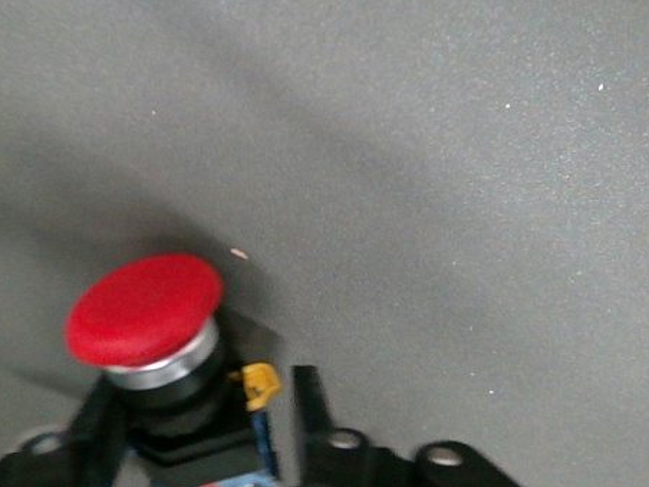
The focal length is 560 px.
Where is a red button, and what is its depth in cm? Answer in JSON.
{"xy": [151, 305], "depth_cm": 12.9}
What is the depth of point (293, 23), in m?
0.134
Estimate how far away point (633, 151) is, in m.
0.152
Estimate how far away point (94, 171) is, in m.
0.142
